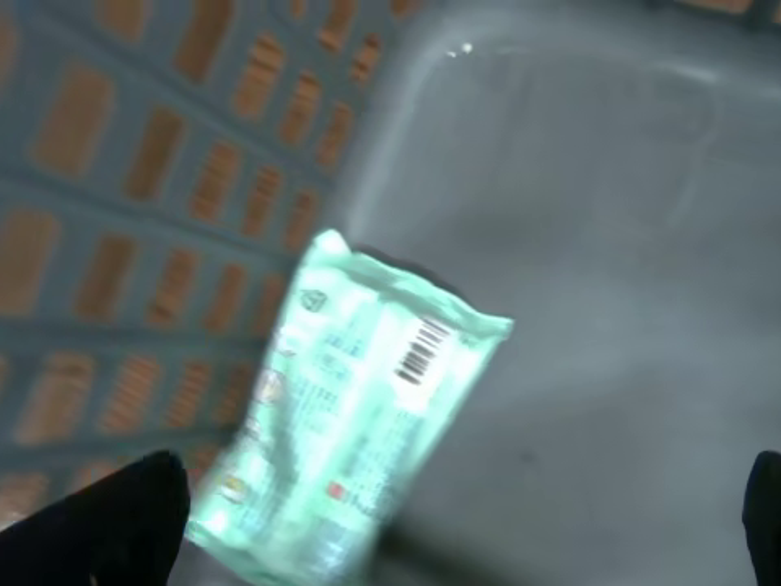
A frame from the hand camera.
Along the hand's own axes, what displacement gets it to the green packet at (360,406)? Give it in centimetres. left by 3.6 centimetres, down by 5.4 centimetres, forward by 9.1 centimetres
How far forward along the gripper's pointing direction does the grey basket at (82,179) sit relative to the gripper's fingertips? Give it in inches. 2.6 inches
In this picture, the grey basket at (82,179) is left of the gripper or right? left
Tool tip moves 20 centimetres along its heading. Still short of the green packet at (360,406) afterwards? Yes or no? no
